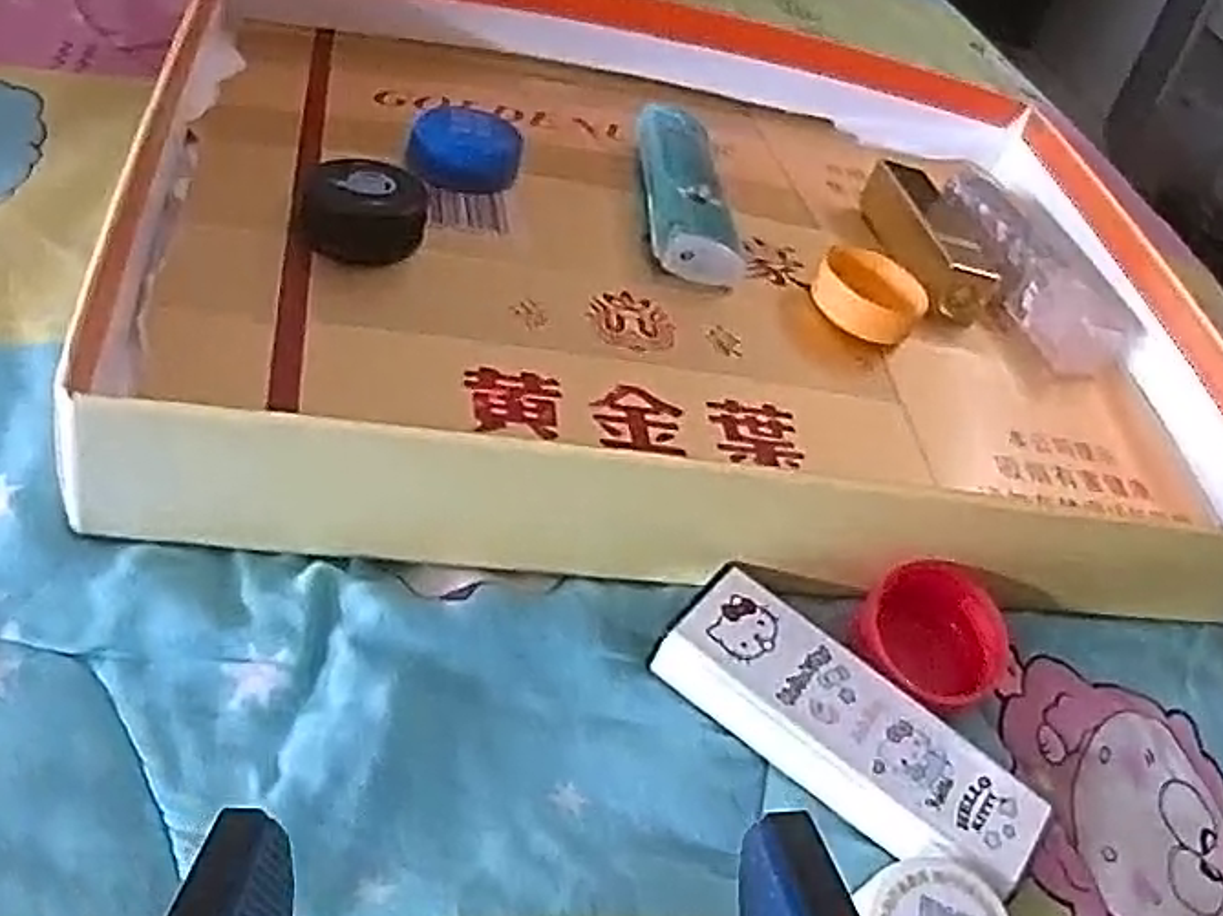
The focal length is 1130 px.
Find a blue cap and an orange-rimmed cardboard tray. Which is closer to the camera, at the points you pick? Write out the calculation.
Blue cap: at (465, 145), depth ≈ 27.7 cm
Orange-rimmed cardboard tray: at (214, 498), depth ≈ 18.4 cm
Depths: 18.4 < 27.7
Closer to the camera: orange-rimmed cardboard tray
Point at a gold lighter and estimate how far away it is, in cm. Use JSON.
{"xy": [933, 218], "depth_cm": 30.7}
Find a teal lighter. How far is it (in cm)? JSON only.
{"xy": [688, 196], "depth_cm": 28.3}
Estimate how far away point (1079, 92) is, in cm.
217.9
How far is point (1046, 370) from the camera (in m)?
0.303
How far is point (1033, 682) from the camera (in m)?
0.220
